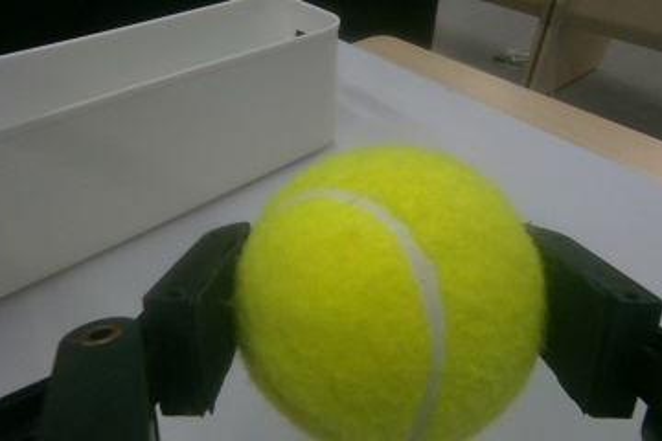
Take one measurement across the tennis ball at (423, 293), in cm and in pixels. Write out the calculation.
Actual size ≈ 6.1 cm
Edge pixels: (236, 293), (543, 293)
Size in the image = 543 - 236 = 307 px
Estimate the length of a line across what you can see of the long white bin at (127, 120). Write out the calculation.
Actual size ≈ 13.2 cm
Edge pixels: (115, 30), (161, 222)
Size in the image = √((161 - 115)² + (222 - 30)²) = 197 px
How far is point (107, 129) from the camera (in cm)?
20.4
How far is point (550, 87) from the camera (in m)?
1.660
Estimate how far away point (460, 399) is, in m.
0.070
